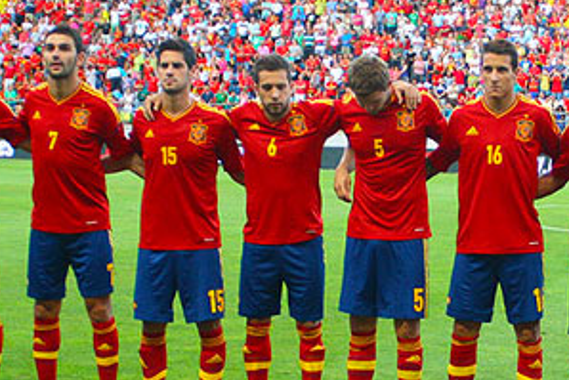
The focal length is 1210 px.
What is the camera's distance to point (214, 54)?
38962 millimetres

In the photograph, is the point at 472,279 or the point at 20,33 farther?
the point at 20,33

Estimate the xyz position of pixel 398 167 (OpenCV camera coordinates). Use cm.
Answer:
(69, -14, 728)

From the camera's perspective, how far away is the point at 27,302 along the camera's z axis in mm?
12877

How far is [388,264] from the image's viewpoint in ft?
23.9

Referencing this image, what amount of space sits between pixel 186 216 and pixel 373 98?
140 centimetres

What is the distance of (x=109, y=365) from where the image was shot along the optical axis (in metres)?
7.94

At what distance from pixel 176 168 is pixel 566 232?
41.0 feet

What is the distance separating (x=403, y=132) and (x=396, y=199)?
1.33 ft

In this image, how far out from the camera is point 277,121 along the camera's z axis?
24.7ft

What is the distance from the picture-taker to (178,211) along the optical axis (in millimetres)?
7635

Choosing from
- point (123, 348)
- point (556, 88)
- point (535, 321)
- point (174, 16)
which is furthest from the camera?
point (174, 16)

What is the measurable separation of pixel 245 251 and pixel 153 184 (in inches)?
28.0

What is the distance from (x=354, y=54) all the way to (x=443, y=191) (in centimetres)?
1312

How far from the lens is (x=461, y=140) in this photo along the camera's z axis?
23.7 ft

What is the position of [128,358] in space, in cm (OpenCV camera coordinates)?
(-128, 138, 1003)

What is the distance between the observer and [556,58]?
117ft

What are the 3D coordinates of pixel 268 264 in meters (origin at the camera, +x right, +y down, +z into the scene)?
(-0.10, 0.47, 7.57)

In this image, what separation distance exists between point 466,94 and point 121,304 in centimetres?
2326

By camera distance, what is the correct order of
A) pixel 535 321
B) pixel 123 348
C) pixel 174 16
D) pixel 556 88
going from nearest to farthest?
pixel 535 321
pixel 123 348
pixel 556 88
pixel 174 16

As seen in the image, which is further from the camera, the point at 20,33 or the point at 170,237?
the point at 20,33

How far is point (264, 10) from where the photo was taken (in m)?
40.6

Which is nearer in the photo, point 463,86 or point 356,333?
point 356,333
